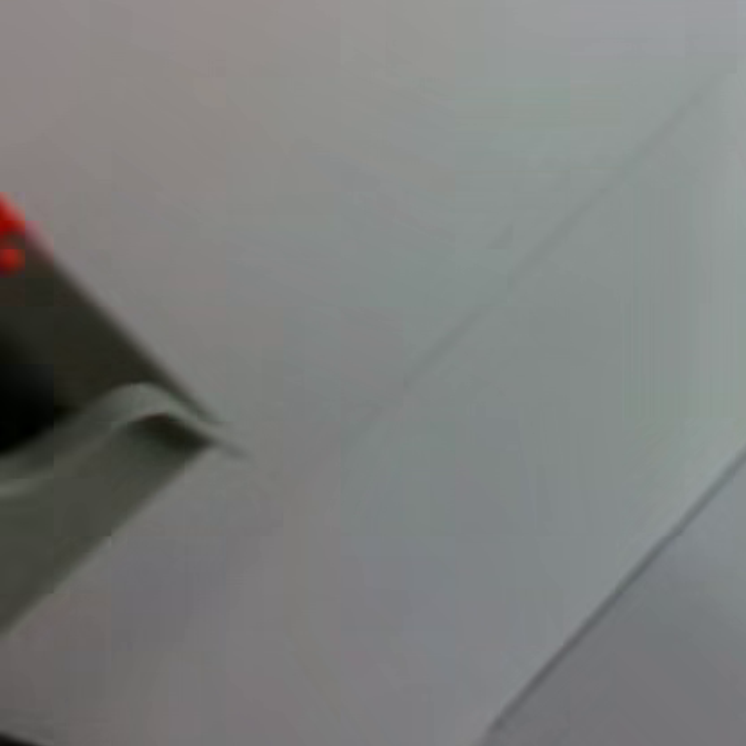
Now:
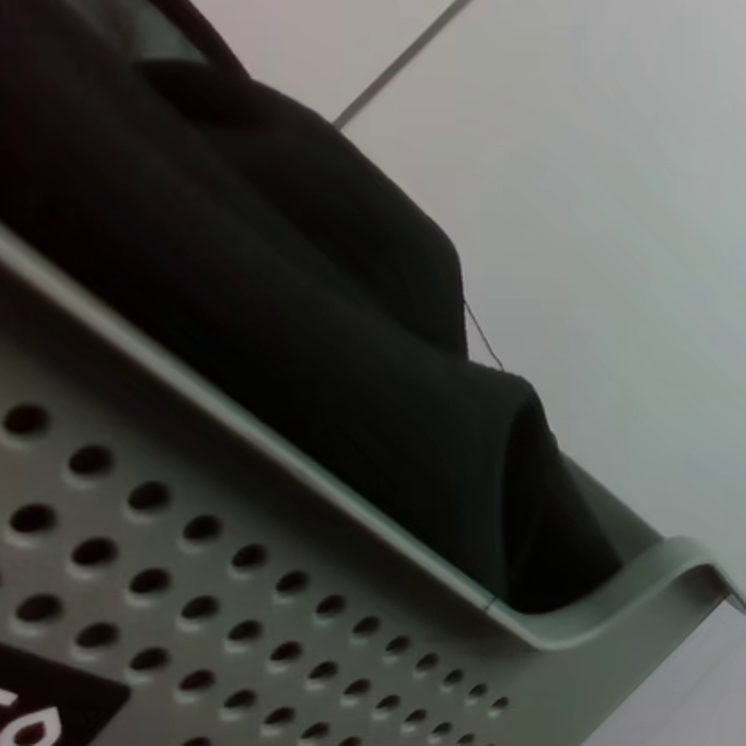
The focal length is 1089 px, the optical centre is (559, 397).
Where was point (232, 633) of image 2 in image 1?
out of view
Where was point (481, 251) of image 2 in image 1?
out of view
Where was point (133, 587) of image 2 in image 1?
out of view
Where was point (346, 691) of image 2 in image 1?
out of view
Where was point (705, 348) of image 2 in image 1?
[263, 172]
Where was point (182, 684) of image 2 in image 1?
out of view
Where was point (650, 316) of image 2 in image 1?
[199, 132]
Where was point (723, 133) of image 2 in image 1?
out of view
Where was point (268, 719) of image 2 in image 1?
out of view
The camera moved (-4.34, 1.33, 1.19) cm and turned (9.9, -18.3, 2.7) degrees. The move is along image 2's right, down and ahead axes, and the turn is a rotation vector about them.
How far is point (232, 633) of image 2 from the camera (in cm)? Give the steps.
In image 1: out of view, so can't triangulate
Estimated depth ~ 17.2 cm
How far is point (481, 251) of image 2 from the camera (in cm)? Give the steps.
In image 1: out of view, so can't triangulate
Estimated depth ~ 47.3 cm
